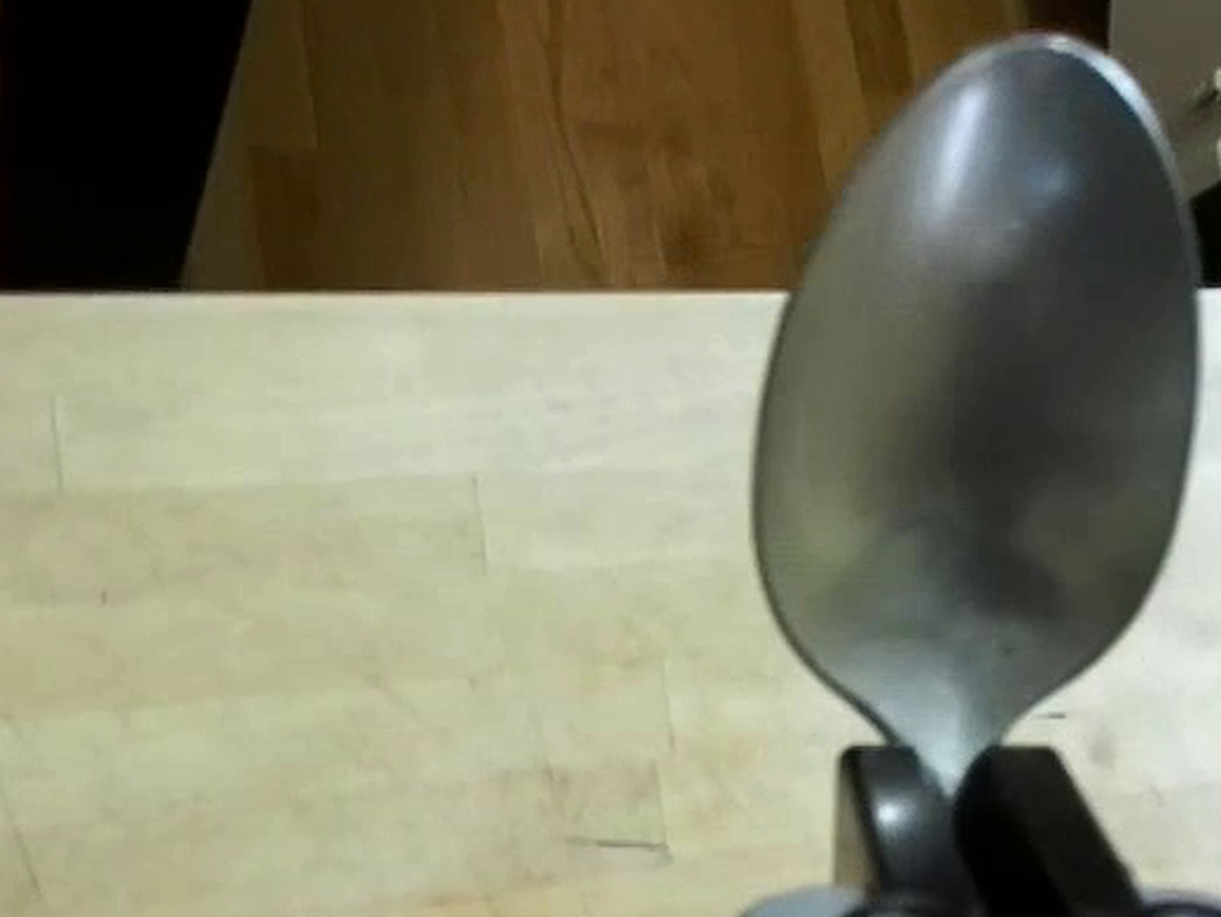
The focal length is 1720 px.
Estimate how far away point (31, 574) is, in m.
0.359
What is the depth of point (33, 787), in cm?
35.1
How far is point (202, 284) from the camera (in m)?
1.329
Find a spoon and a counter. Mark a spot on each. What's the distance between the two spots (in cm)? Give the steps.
Spoon: pixel (978, 373), depth ≈ 17.0 cm
Counter: pixel (104, 768), depth ≈ 35.7 cm
Offset in the image plane ≈ 15.2 cm
Depth offset = 35.7 − 17.0 = 18.7 cm
Straight-line distance = √(offset in the image plane² + depth offset²) = √(15.2² + 18.7²) = 24.1 cm
